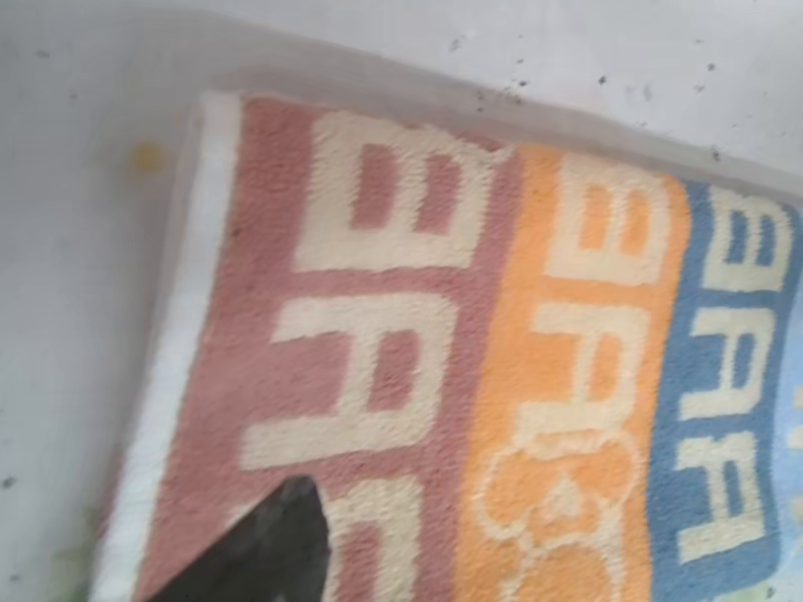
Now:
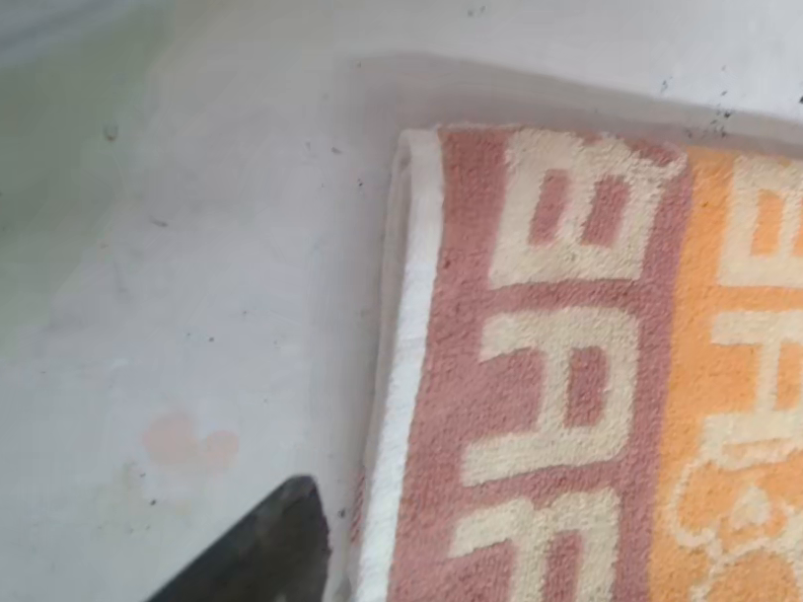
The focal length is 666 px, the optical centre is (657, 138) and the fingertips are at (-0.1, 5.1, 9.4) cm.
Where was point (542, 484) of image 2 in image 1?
[338, 472]
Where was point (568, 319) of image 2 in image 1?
[385, 303]
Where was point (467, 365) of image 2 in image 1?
[257, 343]
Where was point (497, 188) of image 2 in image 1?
[303, 158]
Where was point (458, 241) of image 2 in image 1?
[253, 211]
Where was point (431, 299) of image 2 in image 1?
[216, 269]
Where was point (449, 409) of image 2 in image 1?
[230, 386]
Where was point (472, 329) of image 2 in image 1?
[267, 308]
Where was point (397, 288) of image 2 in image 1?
[172, 251]
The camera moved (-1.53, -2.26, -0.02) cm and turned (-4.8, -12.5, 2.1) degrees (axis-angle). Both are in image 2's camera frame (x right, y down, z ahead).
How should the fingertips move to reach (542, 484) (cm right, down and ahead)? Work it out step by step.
Match in image 1: (338, 472)
Lens distortion: small
Without the rotation = (338, 472) rotated by (4.8, 12.5, -2.1) degrees = (520, 392)
Disparity in y = 392 - 484 = -92 px
Pixels from centre = 392 - 138 = 254 px
Depth = (focal length * move down - pixels from centre * move ahead) / disparity = (666 * (-2.26) - 254 * (-0.02)) / (-92) = (-1505.16 - (-5.08)) / (-92) = -1500.08 / (-92) = 16.3 cm
Right of the camera ≈ -2.8 cm
Down from the camera ≈ 8.0 cm
Offset = (right, down, depth) - fingertips = (-2.8, 8.0, 16.3) - (-0.1, 5.1, 9.4) = (-2.7, 2.9, 6.9) cm
Would closing now pinch that exact spot? no
